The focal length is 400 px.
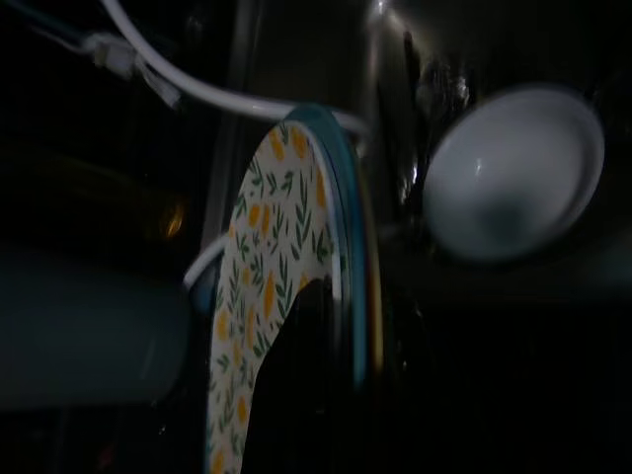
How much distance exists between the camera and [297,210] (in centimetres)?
15.1

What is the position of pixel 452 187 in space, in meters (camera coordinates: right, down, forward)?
(0.121, -0.044, 0.358)

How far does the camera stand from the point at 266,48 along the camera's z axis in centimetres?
46.0

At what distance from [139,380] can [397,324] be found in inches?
11.67

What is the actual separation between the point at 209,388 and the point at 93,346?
116 mm

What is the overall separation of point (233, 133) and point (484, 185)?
9.59 inches

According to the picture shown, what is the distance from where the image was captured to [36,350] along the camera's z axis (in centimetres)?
26.0

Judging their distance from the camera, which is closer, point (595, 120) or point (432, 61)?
point (595, 120)

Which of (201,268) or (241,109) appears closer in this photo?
(241,109)

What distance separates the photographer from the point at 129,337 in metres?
0.302

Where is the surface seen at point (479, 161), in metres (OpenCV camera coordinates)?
(0.141, -0.065, 0.347)

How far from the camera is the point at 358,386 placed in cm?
6.9

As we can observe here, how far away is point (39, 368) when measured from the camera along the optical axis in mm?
263

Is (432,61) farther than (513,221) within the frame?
Yes

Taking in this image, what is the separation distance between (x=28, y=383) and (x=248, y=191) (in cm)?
20.6

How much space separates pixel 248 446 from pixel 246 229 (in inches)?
5.73

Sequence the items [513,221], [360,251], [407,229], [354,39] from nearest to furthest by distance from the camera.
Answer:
[360,251] < [513,221] < [407,229] < [354,39]

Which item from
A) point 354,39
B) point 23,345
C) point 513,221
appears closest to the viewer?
point 23,345

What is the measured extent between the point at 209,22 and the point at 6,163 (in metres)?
0.260

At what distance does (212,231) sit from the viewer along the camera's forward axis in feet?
1.273

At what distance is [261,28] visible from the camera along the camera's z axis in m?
0.459

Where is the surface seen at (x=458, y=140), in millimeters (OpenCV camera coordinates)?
(130, -88, 367)

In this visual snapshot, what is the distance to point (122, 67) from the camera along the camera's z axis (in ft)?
1.311
